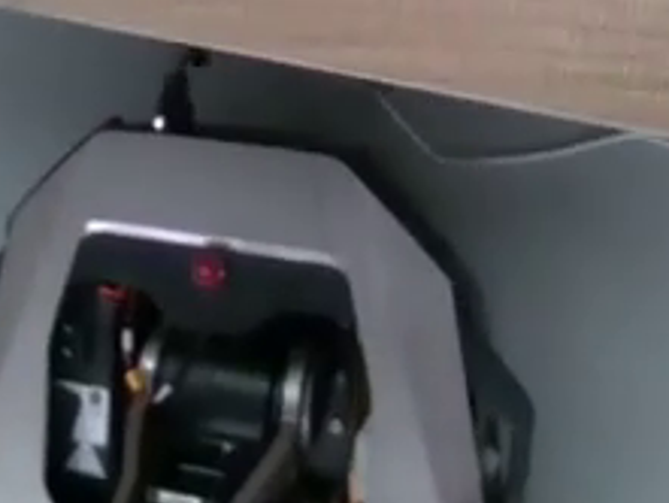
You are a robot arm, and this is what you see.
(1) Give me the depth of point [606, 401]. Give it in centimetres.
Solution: 108.9 centimeters
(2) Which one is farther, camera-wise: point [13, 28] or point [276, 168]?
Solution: point [13, 28]
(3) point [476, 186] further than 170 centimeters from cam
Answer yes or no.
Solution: no
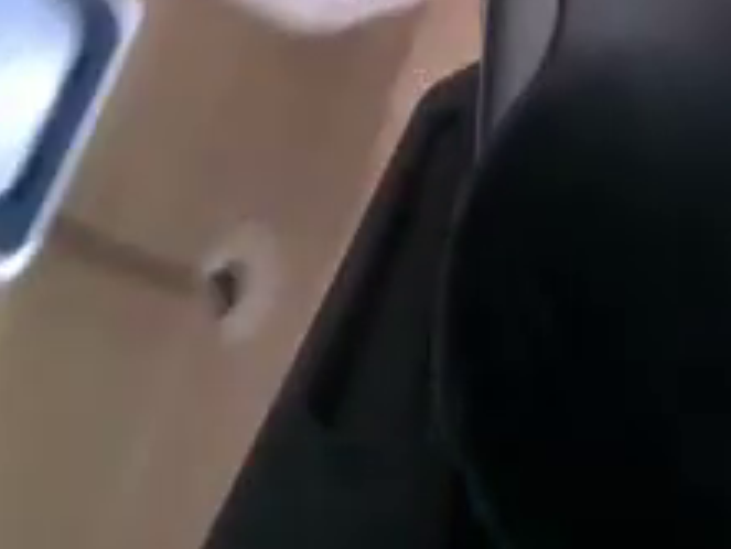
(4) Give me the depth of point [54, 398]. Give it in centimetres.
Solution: 46.5 centimeters
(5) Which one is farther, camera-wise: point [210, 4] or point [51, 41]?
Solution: point [210, 4]
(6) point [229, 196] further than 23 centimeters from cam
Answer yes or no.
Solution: yes
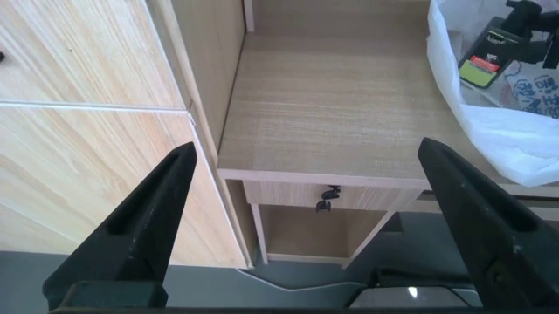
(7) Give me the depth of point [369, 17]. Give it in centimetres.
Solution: 59.3 centimeters
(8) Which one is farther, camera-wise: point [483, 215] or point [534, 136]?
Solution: point [534, 136]
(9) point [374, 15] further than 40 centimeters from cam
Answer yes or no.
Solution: yes
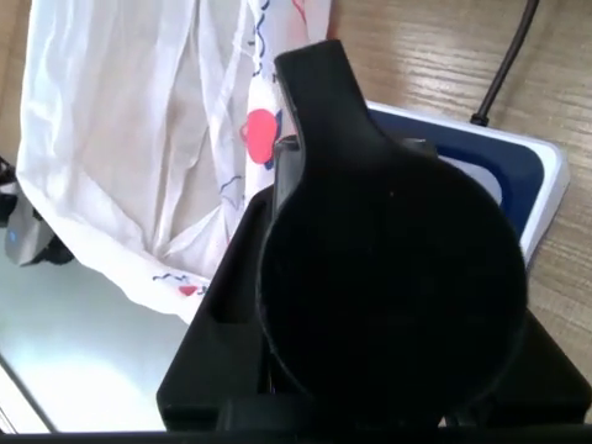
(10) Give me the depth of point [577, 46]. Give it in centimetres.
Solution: 19.6 centimeters
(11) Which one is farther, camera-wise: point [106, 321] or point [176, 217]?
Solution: point [106, 321]
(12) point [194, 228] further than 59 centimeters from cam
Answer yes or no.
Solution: no
